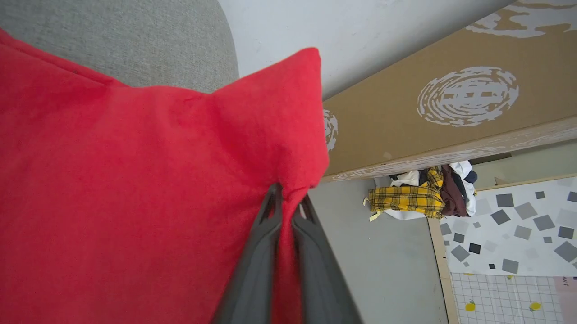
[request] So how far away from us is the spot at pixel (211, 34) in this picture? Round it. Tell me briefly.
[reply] Approximately 11 inches.
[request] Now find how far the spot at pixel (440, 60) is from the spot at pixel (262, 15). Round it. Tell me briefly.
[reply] Close to 15 inches.
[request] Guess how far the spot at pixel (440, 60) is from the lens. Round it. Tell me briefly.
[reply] 17 inches.
